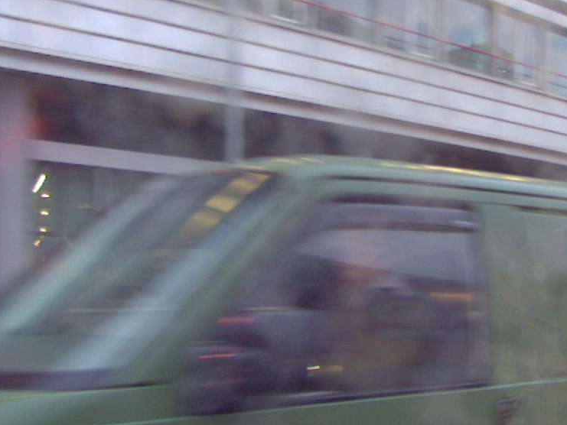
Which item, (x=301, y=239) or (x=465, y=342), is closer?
(x=301, y=239)

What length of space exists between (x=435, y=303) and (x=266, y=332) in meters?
1.20

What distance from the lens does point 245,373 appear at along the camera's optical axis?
10.9 feet

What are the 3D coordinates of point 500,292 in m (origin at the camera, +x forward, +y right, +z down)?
(2.20, 0.65, 0.23)

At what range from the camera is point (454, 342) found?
234 cm

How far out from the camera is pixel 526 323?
2.12 m

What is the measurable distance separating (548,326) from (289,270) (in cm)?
86

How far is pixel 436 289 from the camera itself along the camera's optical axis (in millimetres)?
2453

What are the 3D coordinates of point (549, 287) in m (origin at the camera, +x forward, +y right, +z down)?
(2.25, 0.82, 0.22)

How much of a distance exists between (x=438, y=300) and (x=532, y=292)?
0.30 metres

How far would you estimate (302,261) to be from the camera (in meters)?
1.80

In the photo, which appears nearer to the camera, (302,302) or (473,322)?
(302,302)

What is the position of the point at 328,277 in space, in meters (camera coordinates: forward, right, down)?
(1.86, 0.11, 0.15)

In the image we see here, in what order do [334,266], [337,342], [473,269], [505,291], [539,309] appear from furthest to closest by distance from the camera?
[337,342] > [473,269] > [505,291] > [539,309] > [334,266]

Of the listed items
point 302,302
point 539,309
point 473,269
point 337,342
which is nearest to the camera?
point 302,302

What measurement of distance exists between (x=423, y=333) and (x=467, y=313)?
0.28 m

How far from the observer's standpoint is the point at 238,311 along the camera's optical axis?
67.3 inches

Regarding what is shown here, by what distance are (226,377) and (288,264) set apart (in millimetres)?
1733

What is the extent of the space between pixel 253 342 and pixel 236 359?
4.2 inches

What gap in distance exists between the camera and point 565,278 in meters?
2.32

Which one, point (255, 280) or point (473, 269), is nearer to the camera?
point (255, 280)

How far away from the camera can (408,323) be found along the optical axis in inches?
89.0

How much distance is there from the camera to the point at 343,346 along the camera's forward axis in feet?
8.19
